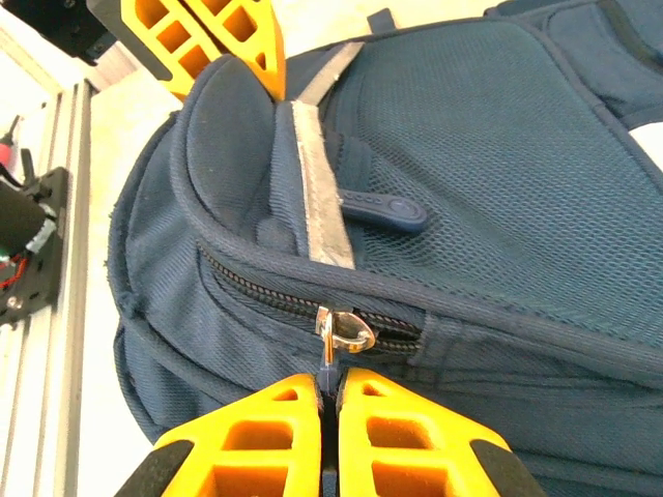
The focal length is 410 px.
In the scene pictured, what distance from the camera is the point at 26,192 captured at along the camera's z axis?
17.84 inches

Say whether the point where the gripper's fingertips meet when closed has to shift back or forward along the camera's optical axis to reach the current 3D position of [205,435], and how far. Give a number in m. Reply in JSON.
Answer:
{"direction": "back", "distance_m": 0.029}

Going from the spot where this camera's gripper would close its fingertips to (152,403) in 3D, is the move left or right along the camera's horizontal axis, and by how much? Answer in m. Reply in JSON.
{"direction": "left", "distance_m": 0.058}

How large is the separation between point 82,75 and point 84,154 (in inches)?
7.92

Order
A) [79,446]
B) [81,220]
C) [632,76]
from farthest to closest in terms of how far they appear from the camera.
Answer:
[81,220] → [79,446] → [632,76]

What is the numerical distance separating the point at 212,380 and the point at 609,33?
269 millimetres

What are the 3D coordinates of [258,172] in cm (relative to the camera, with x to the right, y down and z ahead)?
(-2.3, -2.3, 12.3)

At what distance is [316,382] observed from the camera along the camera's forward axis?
85 millimetres

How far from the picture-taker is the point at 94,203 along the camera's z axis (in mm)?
440

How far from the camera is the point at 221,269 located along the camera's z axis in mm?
101

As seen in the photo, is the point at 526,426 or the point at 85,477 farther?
the point at 85,477

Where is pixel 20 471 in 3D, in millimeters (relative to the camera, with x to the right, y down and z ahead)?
(-223, 160, 286)

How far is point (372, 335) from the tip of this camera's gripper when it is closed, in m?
0.02

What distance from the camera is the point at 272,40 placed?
14.9 cm

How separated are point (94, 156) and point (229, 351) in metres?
0.49

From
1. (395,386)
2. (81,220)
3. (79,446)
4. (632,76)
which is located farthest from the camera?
(81,220)

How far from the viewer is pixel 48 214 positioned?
42.8cm

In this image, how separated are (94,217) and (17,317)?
0.386ft

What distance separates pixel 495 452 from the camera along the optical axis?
60 mm

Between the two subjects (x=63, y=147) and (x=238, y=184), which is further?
(x=63, y=147)

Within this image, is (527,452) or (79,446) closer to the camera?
(527,452)

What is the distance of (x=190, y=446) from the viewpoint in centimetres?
6.2

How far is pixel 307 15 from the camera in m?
0.50

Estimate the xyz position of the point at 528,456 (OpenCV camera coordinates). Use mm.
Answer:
(55, 59, 114)

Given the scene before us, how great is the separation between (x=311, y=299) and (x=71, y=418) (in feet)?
0.98

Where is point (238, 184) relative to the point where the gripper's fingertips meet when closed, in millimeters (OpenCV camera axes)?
(-28, -53, 20)

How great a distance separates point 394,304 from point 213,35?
0.12 metres
